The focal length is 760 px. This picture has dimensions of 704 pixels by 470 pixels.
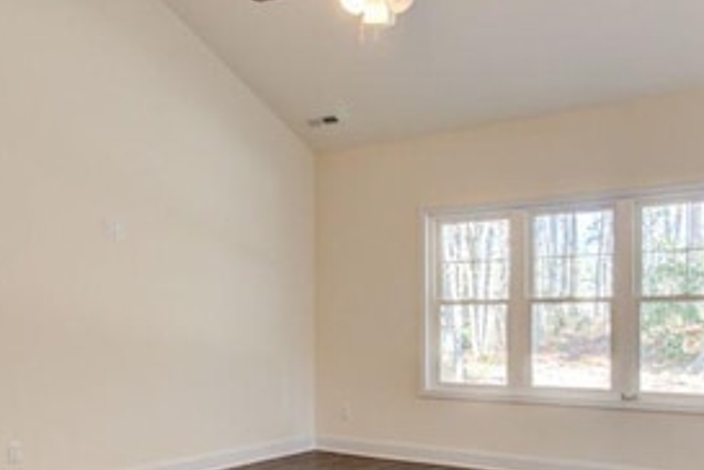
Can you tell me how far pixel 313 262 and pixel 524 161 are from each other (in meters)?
2.20

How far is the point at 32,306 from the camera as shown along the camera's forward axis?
15.8ft

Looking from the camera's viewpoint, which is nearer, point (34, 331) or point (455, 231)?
point (34, 331)

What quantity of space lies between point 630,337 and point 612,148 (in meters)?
1.40

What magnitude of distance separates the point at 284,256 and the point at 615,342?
295 centimetres

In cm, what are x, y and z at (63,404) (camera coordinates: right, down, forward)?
(-196, 115, 494)

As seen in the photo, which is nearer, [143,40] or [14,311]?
[14,311]

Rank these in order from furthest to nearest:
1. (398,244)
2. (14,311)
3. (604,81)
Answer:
(398,244) > (604,81) > (14,311)

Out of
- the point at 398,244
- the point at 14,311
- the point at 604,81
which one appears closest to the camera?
the point at 14,311

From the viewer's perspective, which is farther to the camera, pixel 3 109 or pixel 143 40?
pixel 143 40

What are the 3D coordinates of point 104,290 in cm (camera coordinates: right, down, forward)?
(-176, 41, 531)

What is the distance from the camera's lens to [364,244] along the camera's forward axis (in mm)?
7108

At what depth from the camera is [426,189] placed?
6.80 m

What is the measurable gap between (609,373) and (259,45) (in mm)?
3689

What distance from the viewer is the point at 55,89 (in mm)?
5158

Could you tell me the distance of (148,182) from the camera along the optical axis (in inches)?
226

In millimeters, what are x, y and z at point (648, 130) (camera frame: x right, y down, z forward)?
(2116, -702, 5786)

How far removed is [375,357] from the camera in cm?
691

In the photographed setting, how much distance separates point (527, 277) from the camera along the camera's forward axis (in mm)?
6246

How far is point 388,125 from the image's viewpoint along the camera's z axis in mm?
6798

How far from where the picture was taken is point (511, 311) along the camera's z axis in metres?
6.28

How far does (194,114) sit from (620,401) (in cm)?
396

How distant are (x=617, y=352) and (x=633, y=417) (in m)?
0.49
